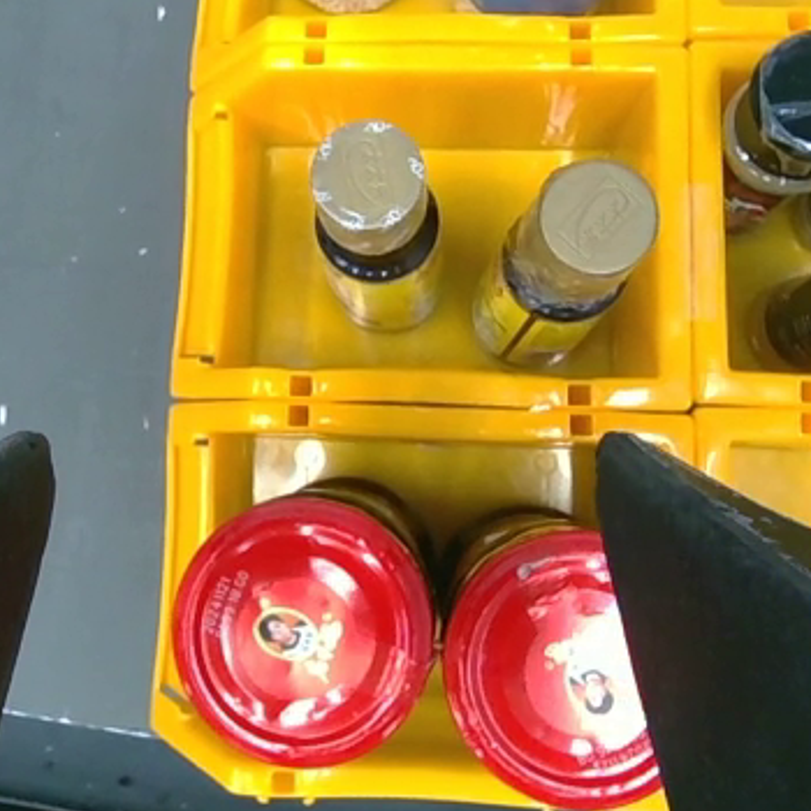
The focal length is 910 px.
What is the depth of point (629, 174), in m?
0.21
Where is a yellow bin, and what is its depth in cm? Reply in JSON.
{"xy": [462, 462], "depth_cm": 35.7}
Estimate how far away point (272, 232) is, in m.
0.38
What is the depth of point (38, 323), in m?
0.38
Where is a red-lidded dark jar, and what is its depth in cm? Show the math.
Position in the image: (307, 624)
Opposite edges: (286, 497), (321, 766)
Apparent size = √((321 - 286)² + (766 - 497)²) = 271 px
Actual size ≈ 6.6 cm
Depth = focal length × actual size / apparent size = 910 × 6.6 / 271 = 22.2 cm
